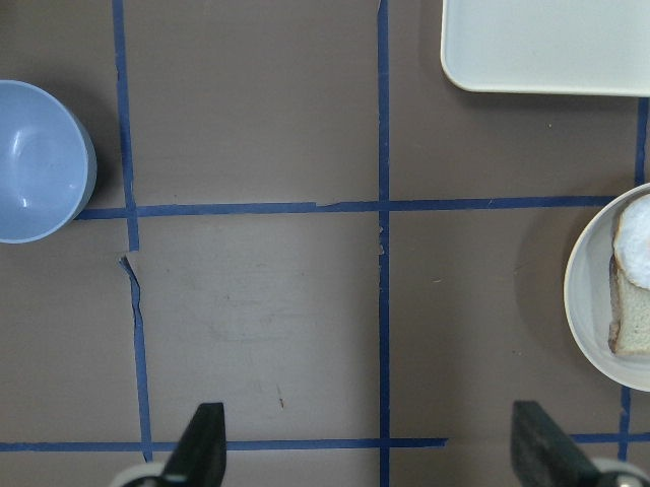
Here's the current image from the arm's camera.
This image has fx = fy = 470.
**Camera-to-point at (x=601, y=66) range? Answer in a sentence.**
The z-distance from the camera to the point at (x=601, y=66) is 42.7 centimetres.

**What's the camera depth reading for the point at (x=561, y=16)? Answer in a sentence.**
The camera sees the point at (x=561, y=16) at a depth of 42.2 centimetres.

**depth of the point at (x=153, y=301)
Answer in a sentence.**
The point at (x=153, y=301) has a depth from the camera of 45.7 centimetres.

